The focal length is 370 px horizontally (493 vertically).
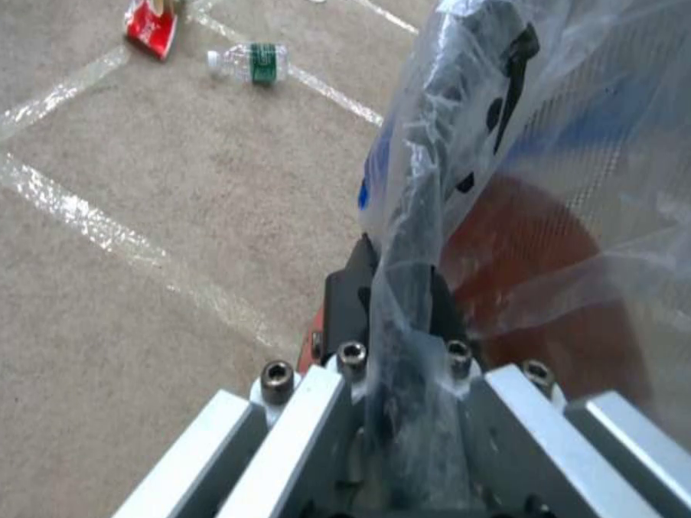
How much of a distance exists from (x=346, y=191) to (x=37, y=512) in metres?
0.58

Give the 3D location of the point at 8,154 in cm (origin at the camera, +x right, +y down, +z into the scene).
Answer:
(-53.1, -12.3, 58.3)

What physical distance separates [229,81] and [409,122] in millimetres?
837

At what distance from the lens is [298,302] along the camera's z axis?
1.942 ft

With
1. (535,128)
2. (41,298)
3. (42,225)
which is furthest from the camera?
(42,225)

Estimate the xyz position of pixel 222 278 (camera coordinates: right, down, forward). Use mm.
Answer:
(-191, 22, 577)

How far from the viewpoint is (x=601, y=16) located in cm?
13.5

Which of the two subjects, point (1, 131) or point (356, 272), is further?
point (1, 131)

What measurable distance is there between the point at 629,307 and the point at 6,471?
0.55m

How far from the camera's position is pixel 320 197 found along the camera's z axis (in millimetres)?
733

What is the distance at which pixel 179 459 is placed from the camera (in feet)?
0.23

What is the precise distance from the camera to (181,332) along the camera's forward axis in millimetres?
514

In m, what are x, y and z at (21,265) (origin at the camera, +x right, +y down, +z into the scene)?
(-0.439, 0.007, 0.499)

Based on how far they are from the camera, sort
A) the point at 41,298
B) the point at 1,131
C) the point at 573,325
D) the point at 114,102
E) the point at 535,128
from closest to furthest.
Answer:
1. the point at 535,128
2. the point at 573,325
3. the point at 41,298
4. the point at 1,131
5. the point at 114,102

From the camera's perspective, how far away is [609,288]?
0.605 feet

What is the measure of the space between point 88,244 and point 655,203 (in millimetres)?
640

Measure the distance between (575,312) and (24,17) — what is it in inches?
41.10

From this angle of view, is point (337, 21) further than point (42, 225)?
Yes

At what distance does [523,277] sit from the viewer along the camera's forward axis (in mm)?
193

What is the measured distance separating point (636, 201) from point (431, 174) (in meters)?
0.13

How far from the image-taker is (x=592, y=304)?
0.19 metres

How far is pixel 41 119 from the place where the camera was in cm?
63.9
